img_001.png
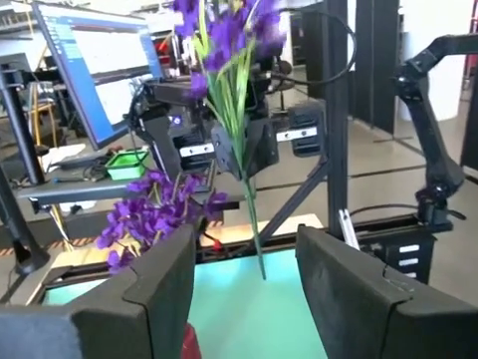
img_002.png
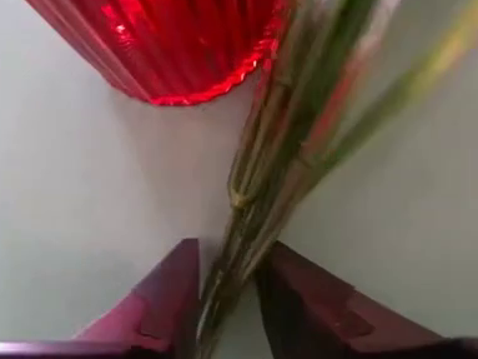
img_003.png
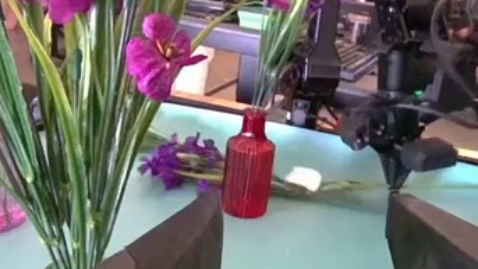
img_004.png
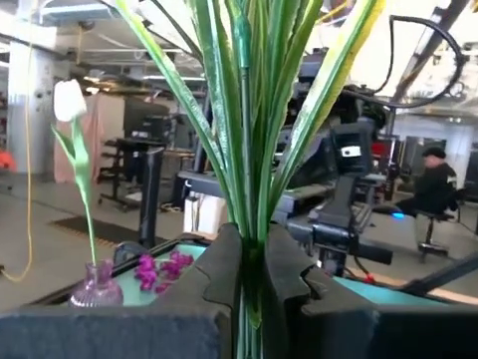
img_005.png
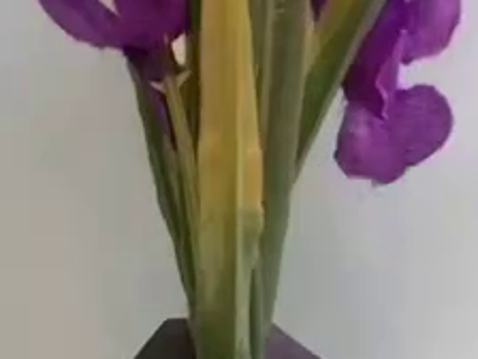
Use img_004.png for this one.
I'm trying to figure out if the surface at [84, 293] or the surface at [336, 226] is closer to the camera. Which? The nearer one is the surface at [84, 293].
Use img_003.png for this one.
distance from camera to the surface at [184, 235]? Maybe 0.08 metres.
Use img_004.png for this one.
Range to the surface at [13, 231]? It's about 2.95 metres away.
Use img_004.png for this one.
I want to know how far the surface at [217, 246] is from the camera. Its depth is about 0.09 metres.
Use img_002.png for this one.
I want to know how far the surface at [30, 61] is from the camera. I'd estimate 0.13 metres.
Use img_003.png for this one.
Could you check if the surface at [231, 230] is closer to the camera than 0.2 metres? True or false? False.
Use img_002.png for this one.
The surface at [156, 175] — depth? About 0.12 metres.
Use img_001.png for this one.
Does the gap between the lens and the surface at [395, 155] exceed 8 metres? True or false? False.
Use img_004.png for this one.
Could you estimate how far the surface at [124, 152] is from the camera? It's 4.33 metres away.
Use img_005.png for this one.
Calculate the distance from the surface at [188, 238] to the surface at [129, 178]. It comes to 0.11 metres.
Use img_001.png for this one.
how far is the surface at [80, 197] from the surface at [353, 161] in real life That's roughly 2.97 metres.
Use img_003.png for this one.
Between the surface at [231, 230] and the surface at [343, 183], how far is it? Just about 0.20 metres.
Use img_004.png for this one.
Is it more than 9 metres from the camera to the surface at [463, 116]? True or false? False.
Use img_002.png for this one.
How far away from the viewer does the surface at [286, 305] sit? Maybe 0.08 metres.
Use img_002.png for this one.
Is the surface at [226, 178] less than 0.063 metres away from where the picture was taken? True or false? False.
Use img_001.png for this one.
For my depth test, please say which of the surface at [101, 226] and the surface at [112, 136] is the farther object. The surface at [101, 226] sits farther back.
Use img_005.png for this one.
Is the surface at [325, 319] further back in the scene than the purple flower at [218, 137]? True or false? True.
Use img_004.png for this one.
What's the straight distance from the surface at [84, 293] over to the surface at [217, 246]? Estimated: 0.31 metres.
